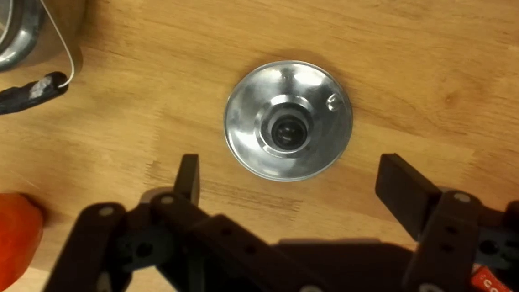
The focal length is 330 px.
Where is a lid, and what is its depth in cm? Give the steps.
Location: (287, 120)
Edges: (224, 121), (352, 121)
Size in the image = 352 - 224 = 128 px
True size ~ 9.5 cm
Depth = focal length * true size / size in the image = 330 * 9.5 / 128 = 24.5 cm
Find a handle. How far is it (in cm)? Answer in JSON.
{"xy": [7, 99], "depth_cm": 21.1}
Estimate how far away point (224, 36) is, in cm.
24.5
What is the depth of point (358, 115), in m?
0.254
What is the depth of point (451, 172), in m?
0.259
